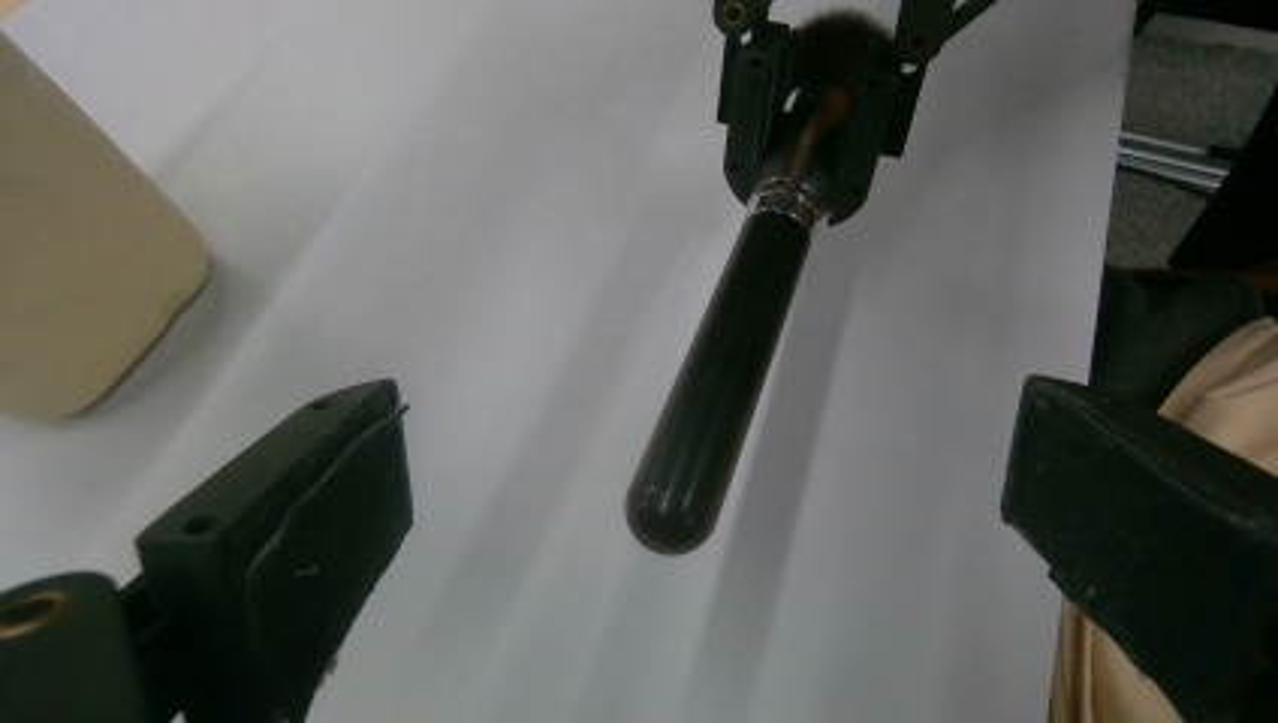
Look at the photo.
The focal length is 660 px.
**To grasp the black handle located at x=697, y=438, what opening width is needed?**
1.5 cm.

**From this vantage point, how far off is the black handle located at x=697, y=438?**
11.5 cm.

